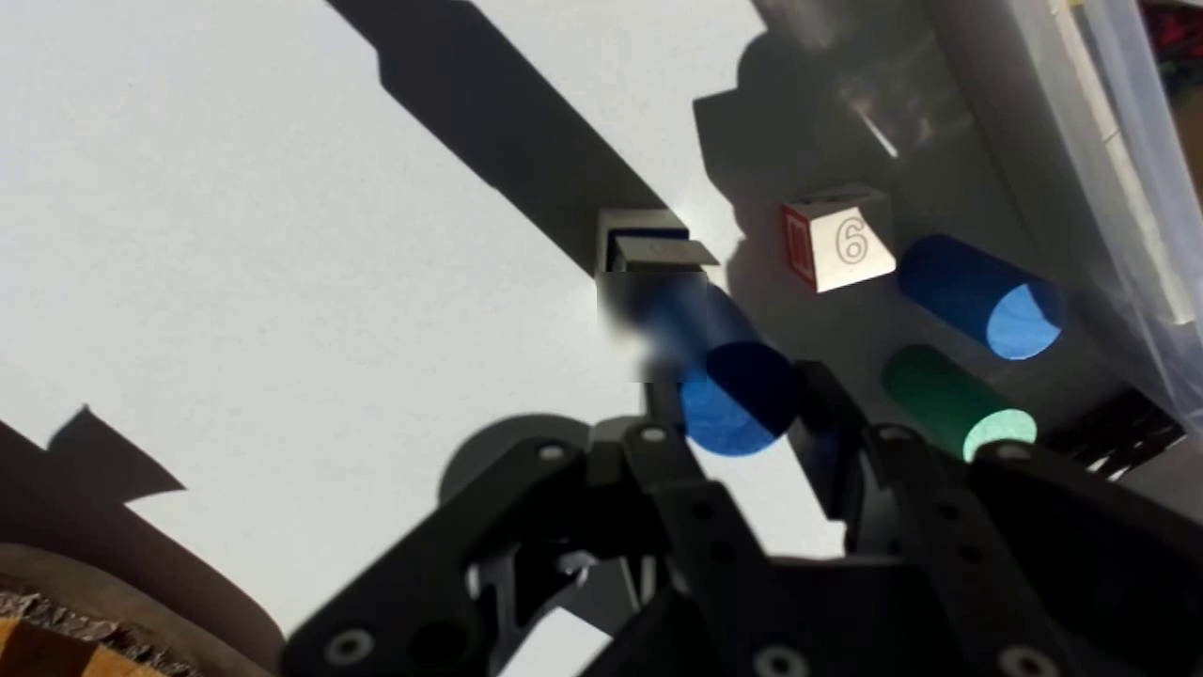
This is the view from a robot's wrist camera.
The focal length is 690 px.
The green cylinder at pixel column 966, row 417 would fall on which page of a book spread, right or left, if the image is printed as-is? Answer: Right
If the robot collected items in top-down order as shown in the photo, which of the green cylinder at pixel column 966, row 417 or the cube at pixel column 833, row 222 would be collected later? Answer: The green cylinder
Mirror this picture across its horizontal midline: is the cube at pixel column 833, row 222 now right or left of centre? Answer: Right
